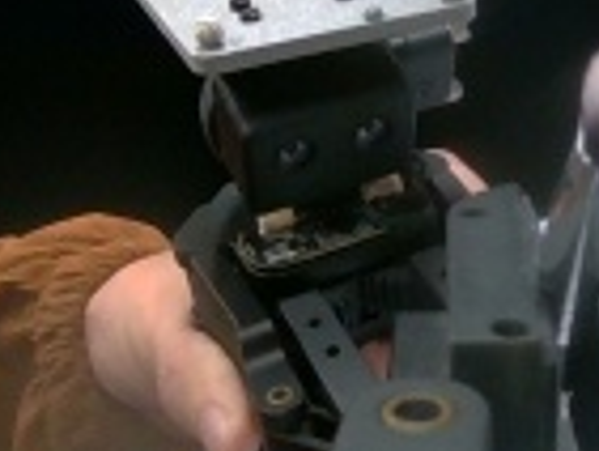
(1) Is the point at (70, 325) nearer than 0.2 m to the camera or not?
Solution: No
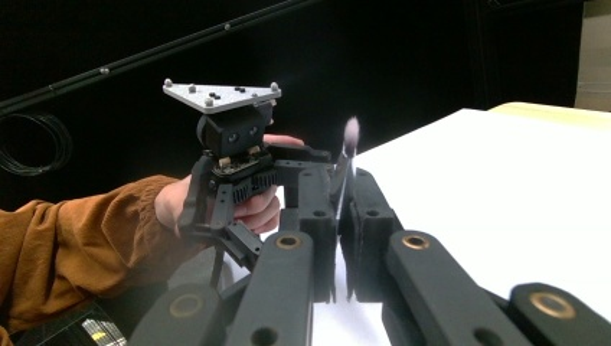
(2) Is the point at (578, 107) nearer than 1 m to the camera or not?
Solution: No
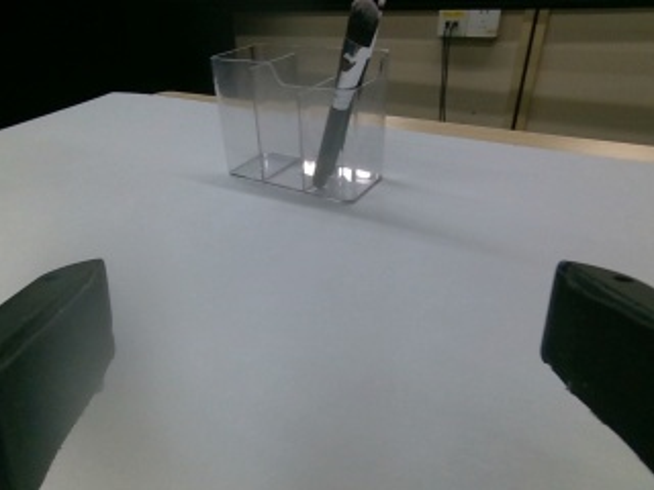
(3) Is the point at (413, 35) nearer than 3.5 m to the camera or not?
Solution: Yes
